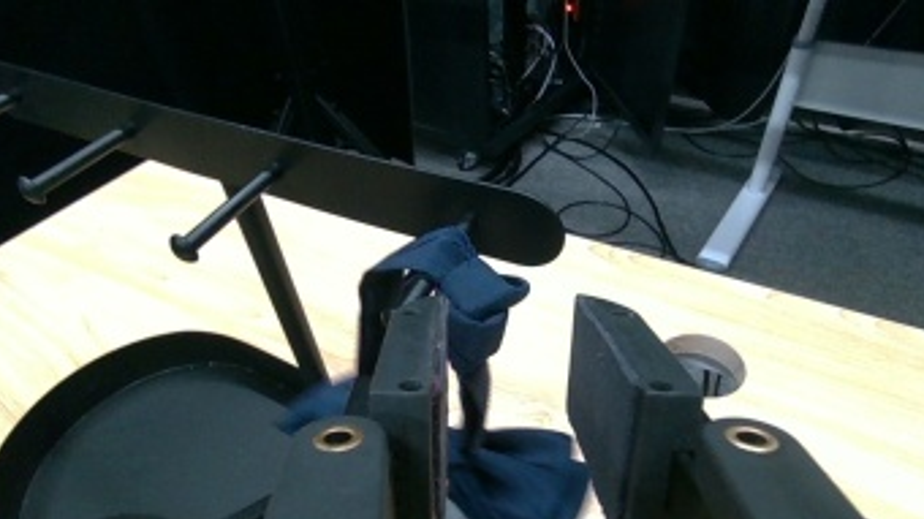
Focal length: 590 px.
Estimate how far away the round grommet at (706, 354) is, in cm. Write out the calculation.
Actual span ≈ 4.2 cm
Edge pixels: (691, 335), (733, 389)
Span in the image = sqrt((733 - 691)^2 + (389 - 335)^2) = 68 px
Distance from the camera = focal length * actual span / span in the image = 590 * 4.2 / 68 = 36.4 cm
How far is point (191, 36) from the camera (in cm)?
121.4
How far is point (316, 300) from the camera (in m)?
0.415
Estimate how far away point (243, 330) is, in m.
0.400
